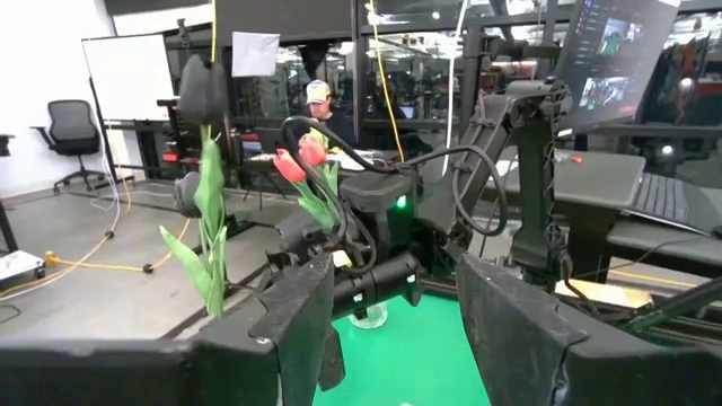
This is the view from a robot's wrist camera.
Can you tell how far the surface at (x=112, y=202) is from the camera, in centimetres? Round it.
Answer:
394 cm
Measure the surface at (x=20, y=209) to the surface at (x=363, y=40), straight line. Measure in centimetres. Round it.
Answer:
388 cm
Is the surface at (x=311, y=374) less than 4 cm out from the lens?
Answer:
no
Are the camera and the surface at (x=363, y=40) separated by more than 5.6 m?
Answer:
no
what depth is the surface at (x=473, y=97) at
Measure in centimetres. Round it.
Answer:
102 cm
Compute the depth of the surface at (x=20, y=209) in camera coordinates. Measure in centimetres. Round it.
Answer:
373 cm
